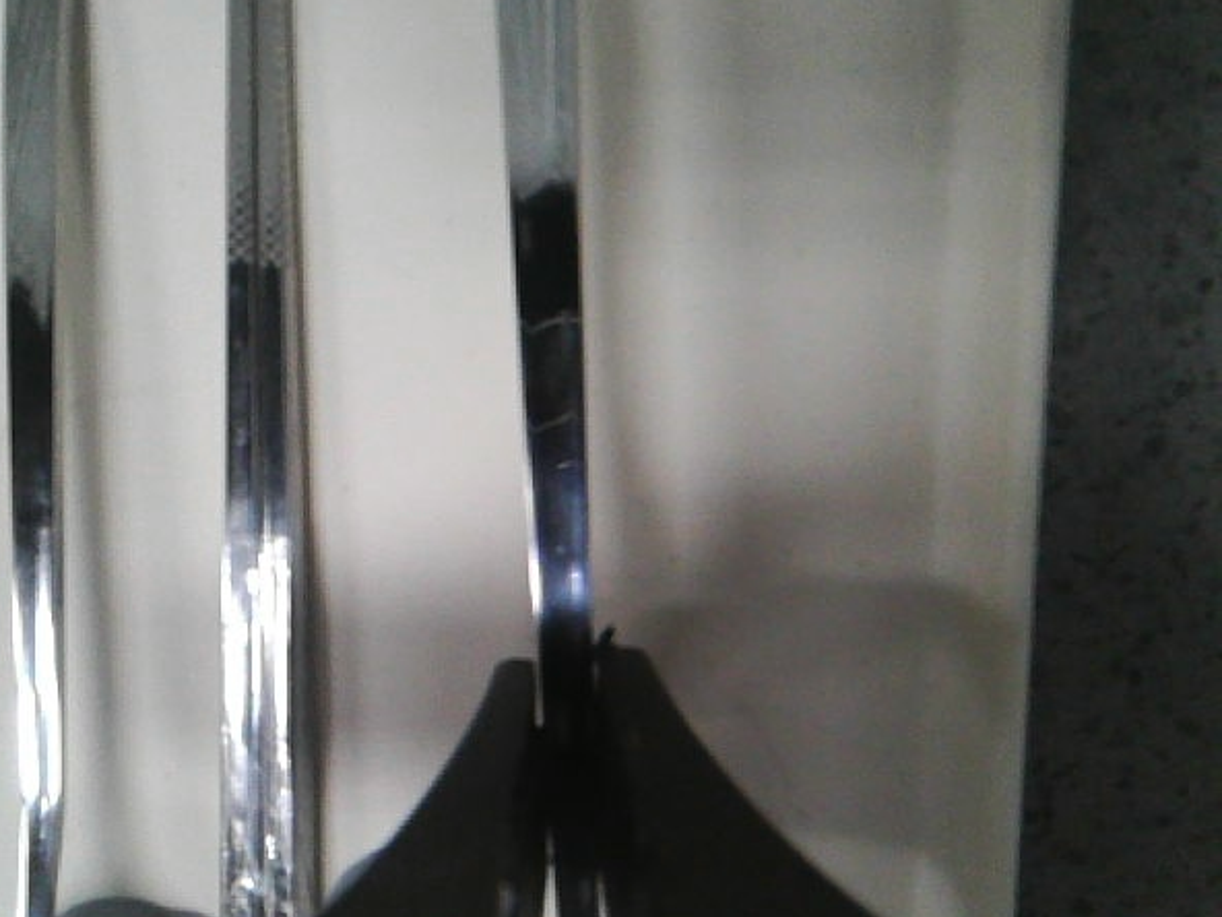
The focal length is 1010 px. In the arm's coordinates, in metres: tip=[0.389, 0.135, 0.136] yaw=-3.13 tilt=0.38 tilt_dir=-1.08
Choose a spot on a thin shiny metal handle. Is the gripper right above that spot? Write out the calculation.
Thin shiny metal handle: at (269, 851)
Where the gripper would land: (604, 695)
Error right in the picture ≈ -0.048 m
Error up in the picture ≈ -0.023 m
Picture right, in the arm's axes = (cos(yaw), sin(yaw)) = (cos(-3.13), sin(-3.13)) = (-1.000, -0.012)
Picture up, in the arm's axes = (-sin(yaw), cos(yaw)) = (0.012, -1.000)
Move = error right × picture right + error up × picture up = -0.048 × (-1.000, -0.012) + (-0.023) × (0.012, -1.000) = (0.048, 0.024) m
New position = tip + move = (0.389, 0.135) + (0.048, 0.024) = (0.437, 0.159) m
Distance to move = √(0.048² + 0.024²) = 0.054 m
Lined up (within 0.02 m)? 0.054 ≥ 0.02, so no
